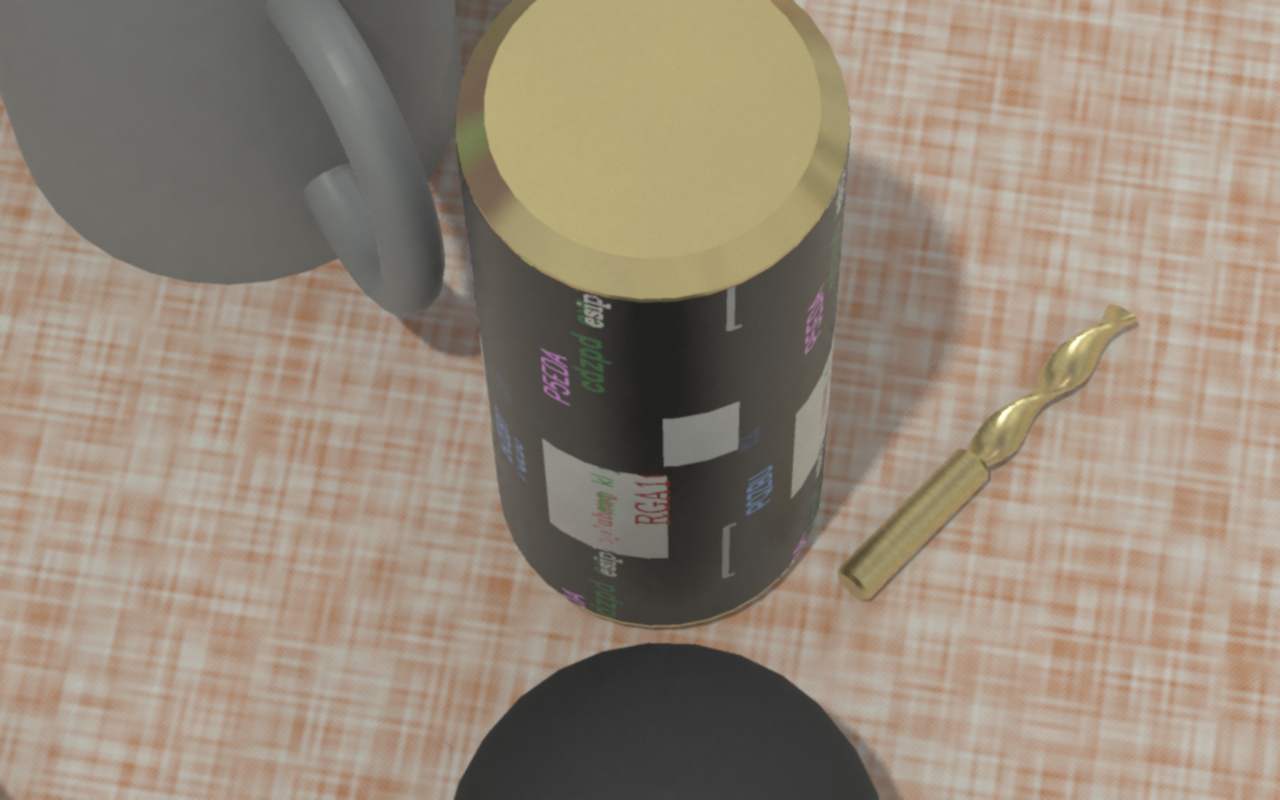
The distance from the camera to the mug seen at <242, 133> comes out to 0.604 m.
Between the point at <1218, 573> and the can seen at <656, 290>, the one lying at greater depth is the point at <1218, 573>.
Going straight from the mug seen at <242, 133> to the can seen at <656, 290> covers 0.119 m.
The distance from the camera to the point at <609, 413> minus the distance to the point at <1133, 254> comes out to -0.109 m.
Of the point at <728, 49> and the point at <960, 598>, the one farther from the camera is the point at <960, 598>.
